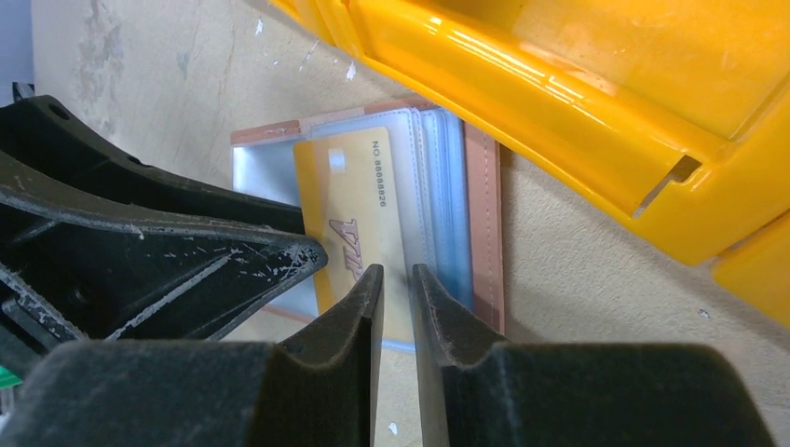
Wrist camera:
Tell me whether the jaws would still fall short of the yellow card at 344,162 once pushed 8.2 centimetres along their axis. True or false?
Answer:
False
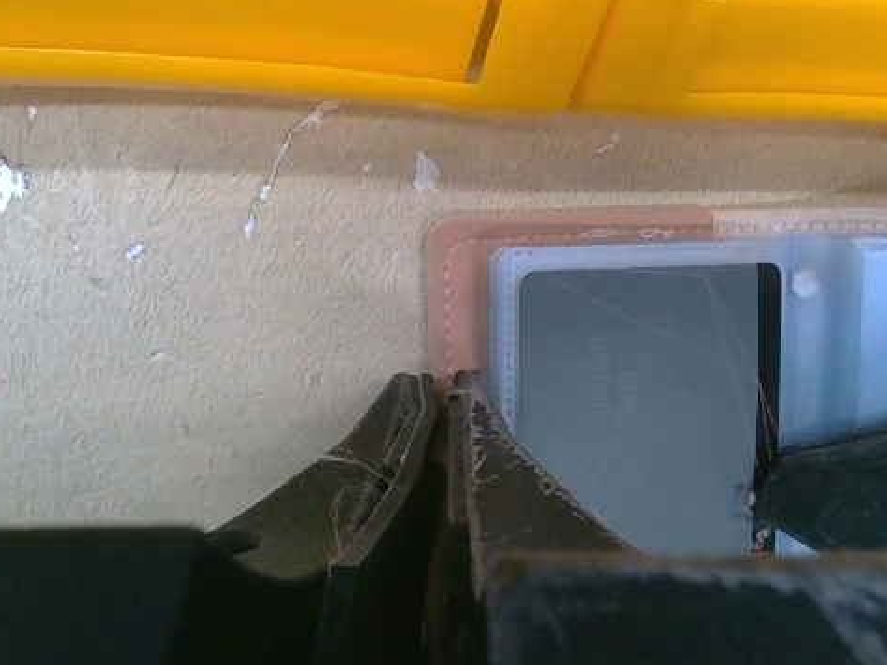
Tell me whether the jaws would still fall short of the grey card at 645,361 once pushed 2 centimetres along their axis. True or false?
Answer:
False
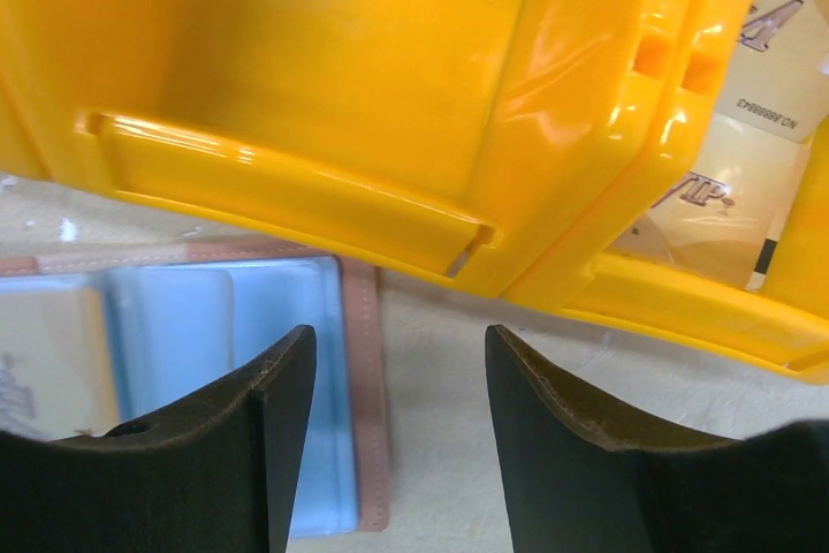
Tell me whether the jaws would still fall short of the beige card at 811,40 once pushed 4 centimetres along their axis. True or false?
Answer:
True
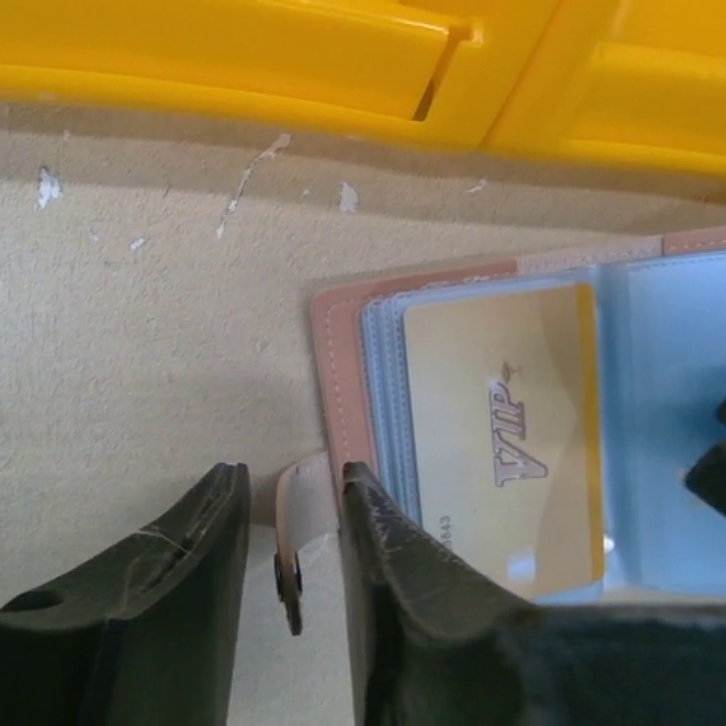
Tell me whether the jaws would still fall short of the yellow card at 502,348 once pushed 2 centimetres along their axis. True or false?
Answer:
True
